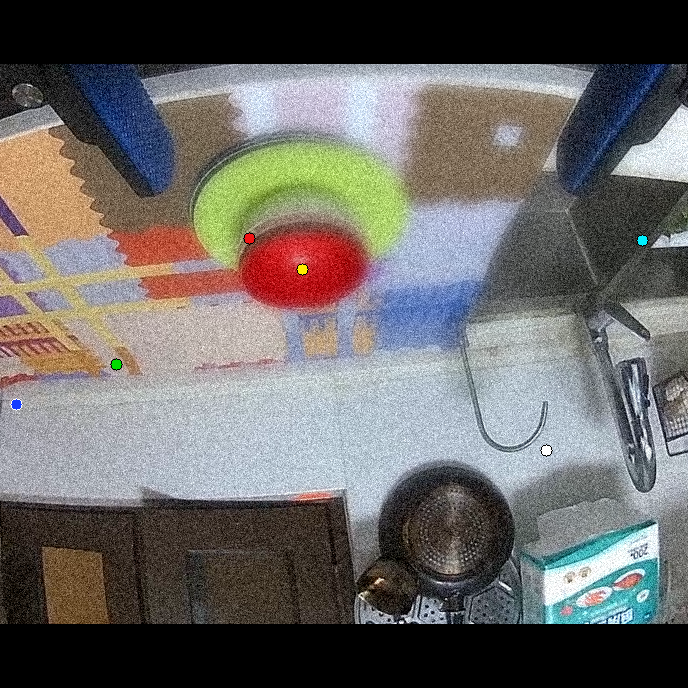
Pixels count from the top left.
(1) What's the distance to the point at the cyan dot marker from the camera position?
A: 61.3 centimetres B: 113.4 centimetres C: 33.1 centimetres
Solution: A
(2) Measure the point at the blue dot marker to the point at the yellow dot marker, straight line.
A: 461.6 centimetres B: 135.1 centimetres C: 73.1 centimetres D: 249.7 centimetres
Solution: C
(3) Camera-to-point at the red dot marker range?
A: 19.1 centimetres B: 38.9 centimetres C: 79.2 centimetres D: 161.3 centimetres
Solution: B
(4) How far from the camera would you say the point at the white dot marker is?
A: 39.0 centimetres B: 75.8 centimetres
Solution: B
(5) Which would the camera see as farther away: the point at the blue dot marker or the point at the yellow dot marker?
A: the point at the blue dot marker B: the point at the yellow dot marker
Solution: A
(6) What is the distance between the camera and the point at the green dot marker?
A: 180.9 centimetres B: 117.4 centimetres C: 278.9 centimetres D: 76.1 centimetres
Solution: D
